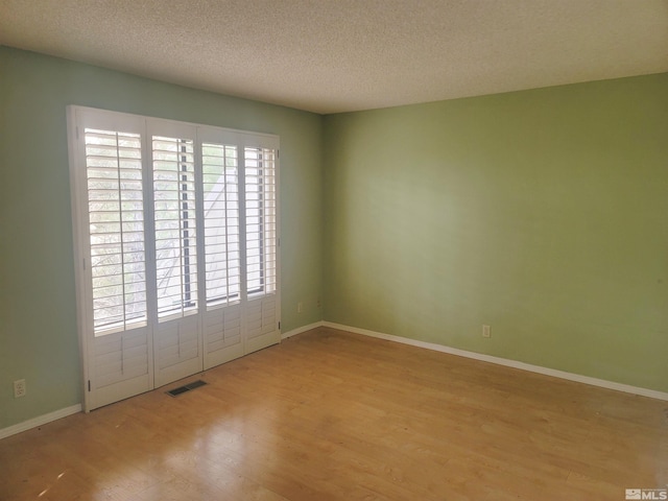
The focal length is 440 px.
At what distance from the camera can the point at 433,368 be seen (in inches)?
163

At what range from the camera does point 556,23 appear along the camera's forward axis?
244cm

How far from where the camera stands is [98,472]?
2551 mm

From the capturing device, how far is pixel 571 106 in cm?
373

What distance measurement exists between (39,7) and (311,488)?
289 centimetres

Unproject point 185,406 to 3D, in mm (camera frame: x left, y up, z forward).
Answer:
(1142, -1199, 3379)

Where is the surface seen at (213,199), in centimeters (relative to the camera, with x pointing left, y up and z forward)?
(110, 46, 401)

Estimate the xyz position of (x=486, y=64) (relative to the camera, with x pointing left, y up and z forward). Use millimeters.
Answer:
(-1110, 1353, 3193)

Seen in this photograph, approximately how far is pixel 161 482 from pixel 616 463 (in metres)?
2.66

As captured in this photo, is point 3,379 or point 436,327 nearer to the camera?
point 3,379

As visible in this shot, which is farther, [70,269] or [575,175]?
[575,175]

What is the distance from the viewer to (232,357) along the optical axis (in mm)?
4336

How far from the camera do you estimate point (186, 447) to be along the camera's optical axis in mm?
2814

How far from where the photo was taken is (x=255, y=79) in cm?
365

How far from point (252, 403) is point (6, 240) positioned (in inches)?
80.1

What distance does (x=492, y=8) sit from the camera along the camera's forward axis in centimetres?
226

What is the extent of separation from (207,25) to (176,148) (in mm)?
1427

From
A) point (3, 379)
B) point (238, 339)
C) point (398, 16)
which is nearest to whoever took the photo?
point (398, 16)

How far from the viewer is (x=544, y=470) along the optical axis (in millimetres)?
2570

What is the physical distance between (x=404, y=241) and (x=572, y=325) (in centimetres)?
179

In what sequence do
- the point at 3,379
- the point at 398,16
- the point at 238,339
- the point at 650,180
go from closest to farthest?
1. the point at 398,16
2. the point at 3,379
3. the point at 650,180
4. the point at 238,339

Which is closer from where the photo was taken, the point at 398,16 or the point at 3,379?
the point at 398,16

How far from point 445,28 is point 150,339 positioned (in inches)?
123
